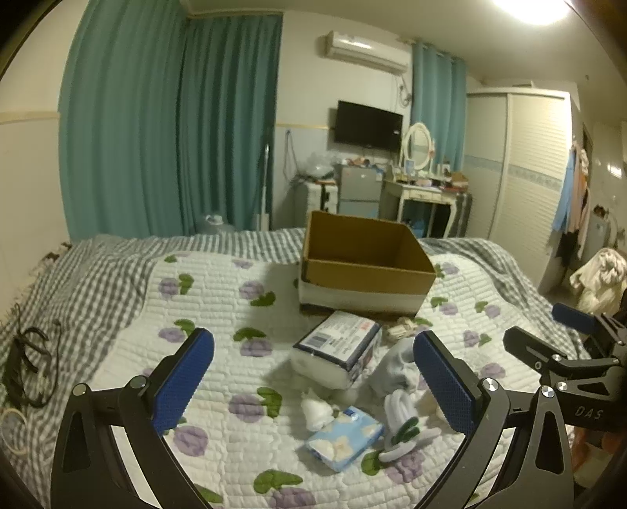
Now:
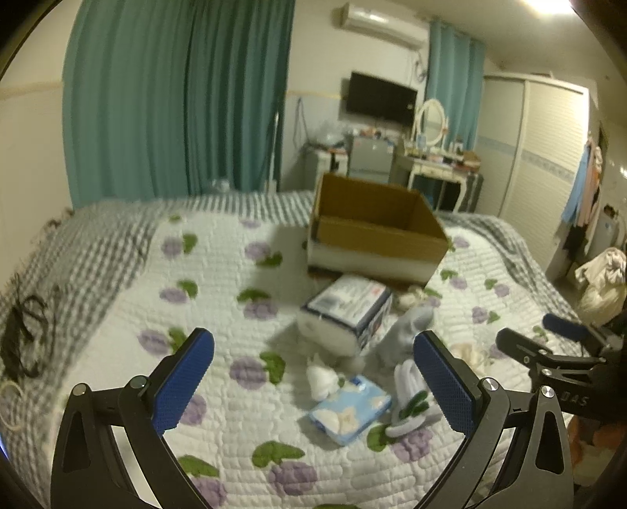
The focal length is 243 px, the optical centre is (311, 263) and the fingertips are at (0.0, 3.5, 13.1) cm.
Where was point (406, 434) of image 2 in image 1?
[398, 458]
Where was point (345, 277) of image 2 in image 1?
[335, 314]
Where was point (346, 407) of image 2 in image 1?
[340, 436]
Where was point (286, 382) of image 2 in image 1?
[282, 415]
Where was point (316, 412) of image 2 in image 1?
[311, 442]
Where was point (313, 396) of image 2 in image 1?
[308, 427]
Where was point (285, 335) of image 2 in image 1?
[279, 371]
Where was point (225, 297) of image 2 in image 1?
[221, 336]
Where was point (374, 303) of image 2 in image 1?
[363, 338]
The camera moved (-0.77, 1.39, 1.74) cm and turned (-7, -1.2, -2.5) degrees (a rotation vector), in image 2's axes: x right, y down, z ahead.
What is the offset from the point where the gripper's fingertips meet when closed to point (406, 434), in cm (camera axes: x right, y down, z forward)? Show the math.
In image 1: (398, 458)
Lens distortion: significant, but it mostly cancels in the depth
With the camera's turn undone = (398, 458) rotated by (7, 1.2, 2.5) degrees = (389, 418)
Disparity in x = 389 − 406 = -17 px
Pixels from centre = 389 − 311 = 78 px
Depth = (focal length × move right − pixels from centre × move ahead) ÷ disparity = (243 × (-0.77) − 78 × 1.74) ÷ (-17) = (-187.11 − 135.72) ÷ (-17) = -322.83 ÷ (-17) = 19.0 cm
Right of the camera ≈ 9.8 cm
Down from the camera ≈ 17.8 cm
From the fingertips = (right, down, depth) − fingertips = (9.8, 17.8, 19.0) − (0.0, 3.5, 13.1) = (9.8, 14.3, 5.9) cm
Is that point where the fingertips would close? no
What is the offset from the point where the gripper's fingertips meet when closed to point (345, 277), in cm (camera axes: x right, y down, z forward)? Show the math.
In image 1: (335, 314)
Lens distortion: small
With the camera's turn undone = (335, 314) rotated by (7, 1.2, 2.5) degrees = (338, 285)
Disparity in y = 285 − 277 = 8 px, too small to triangulate
Estimated depth ≈ 35.2 cm
Right of the camera = (x − centre x) × depth ÷ focal length = (345 − 311) × 35.2 ÷ 243 = 4.9 cm
Down from the camera = (y − centre y) × depth ÷ focal length = (277 − 263) × 35.2 ÷ 243 = 2.0 cm
From the fingertips = (right, down, depth) − fingertips = (4.9, 2.0, 35.2) − (0.0, 3.5, 13.1) = (4.9, -1.5, 22.1) cm
Is that point where the fingertips would close? no
